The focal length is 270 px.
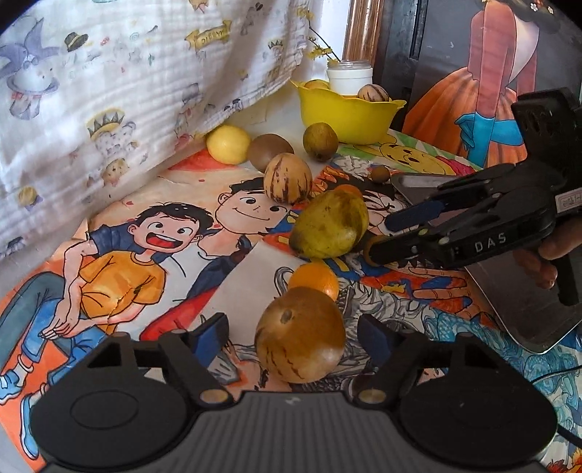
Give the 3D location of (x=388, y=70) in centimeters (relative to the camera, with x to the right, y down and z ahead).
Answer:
(28.3, -54.1, 63.4)

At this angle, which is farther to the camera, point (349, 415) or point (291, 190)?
point (291, 190)

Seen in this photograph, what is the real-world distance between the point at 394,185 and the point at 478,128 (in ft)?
1.983

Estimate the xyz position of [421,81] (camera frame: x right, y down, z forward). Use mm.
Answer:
(377, -504, 613)

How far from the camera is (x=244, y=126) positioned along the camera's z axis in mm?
396

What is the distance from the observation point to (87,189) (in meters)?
0.157

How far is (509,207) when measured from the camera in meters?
0.124

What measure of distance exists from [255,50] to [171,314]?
35.1cm

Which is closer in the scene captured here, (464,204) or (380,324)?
(380,324)

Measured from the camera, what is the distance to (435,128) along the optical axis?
0.685 meters

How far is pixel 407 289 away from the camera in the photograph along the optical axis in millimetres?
202

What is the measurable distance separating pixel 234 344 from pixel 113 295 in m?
0.096

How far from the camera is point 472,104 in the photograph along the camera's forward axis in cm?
58.6

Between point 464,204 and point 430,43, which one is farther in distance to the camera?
point 430,43

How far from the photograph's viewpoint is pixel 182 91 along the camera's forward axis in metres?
0.203

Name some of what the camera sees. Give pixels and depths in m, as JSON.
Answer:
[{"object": "brown striped fruit", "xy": [300, 335], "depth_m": 0.118}, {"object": "lemon", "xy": [228, 144], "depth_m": 0.310}, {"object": "white jar", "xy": [349, 78], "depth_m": 0.373}, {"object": "yellow bowl", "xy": [346, 111], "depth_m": 0.383}]

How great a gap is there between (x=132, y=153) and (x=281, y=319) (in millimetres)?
187

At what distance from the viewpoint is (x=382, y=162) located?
406 mm
